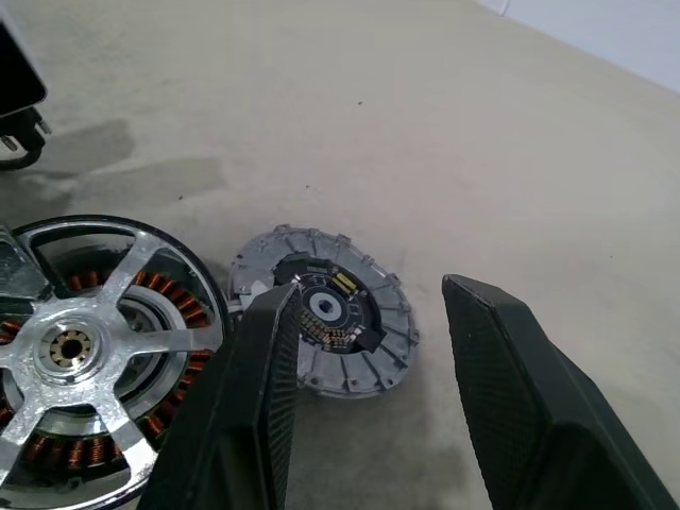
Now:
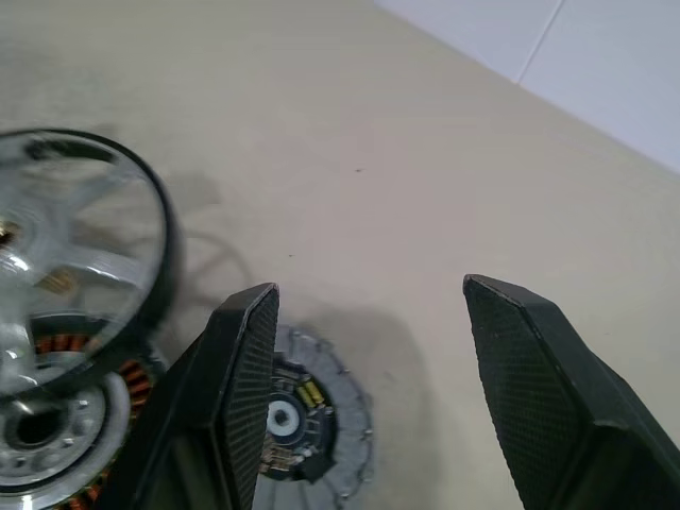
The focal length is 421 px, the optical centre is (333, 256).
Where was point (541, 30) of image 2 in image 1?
out of view
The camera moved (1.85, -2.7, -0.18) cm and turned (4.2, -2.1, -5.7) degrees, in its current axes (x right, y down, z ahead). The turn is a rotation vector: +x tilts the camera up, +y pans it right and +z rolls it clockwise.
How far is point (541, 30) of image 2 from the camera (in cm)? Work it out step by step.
Match in image 1: out of view, so can't triangulate
Estimated depth ≈ 53.7 cm
